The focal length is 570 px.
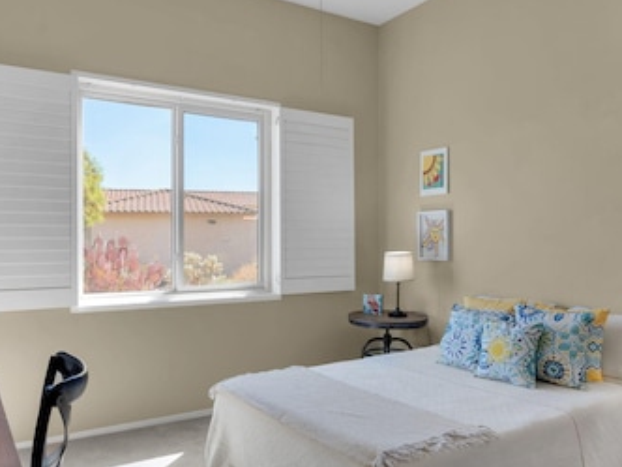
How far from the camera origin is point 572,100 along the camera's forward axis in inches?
138

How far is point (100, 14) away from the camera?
370 centimetres

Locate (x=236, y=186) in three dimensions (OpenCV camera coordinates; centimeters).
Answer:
(-58, -36, 440)

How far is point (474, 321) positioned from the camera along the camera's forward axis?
3.26 metres

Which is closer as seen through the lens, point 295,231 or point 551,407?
point 551,407

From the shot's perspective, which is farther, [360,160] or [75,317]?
[360,160]

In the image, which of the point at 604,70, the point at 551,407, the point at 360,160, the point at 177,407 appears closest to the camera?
the point at 551,407

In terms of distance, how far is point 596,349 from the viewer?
9.74ft

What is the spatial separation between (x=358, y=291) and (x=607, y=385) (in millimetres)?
2288

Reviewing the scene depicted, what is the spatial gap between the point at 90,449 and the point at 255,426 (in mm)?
1395

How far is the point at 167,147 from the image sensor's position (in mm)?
4073

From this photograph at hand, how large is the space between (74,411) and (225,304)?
122cm

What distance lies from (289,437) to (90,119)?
2.57m

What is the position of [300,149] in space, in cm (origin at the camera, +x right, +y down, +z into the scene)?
(-8, -67, 453)

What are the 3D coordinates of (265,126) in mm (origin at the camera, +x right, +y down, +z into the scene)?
(-367, -849, 4515)

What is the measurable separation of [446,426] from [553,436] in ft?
1.60

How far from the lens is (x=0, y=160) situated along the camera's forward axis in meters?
3.34

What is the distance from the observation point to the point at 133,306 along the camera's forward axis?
12.3 feet

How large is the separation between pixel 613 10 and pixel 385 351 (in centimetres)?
273

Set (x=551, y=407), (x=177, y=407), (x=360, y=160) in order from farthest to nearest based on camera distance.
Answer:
(x=360, y=160)
(x=177, y=407)
(x=551, y=407)

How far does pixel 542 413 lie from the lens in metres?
2.44

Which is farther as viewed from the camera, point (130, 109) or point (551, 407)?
point (130, 109)

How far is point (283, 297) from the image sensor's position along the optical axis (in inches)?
175
